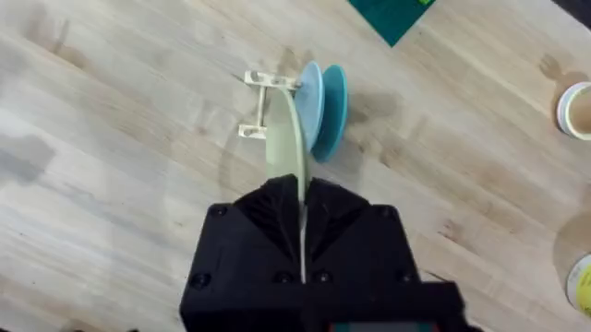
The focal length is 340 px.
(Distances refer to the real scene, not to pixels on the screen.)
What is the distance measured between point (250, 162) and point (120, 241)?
20.4cm

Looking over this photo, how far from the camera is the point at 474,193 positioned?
1.631ft

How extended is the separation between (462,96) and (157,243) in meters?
0.468

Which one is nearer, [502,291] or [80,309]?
[80,309]

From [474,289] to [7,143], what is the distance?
2.225 feet

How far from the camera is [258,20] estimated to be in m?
0.433

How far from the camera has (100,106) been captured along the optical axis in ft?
1.403

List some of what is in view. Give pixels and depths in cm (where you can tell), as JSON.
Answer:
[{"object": "table", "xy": [121, 138], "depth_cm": 43.6}, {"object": "rack", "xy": [260, 103], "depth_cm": 44.2}, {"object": "cream plate", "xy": [284, 138]}]

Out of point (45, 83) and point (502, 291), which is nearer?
point (45, 83)

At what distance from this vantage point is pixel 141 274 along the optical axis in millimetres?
463

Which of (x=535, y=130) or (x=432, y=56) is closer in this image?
(x=432, y=56)

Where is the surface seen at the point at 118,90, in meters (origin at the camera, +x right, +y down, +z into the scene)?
(-0.229, -0.089, 0.427)

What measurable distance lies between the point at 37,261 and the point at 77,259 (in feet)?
0.162

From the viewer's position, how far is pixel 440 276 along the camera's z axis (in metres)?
0.511

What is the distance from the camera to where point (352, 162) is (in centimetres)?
47.2

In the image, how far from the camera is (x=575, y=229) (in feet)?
1.718

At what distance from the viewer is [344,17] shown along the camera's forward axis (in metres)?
0.443

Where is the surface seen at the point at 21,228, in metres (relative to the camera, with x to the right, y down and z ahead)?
(-0.361, 0.087, 0.439)
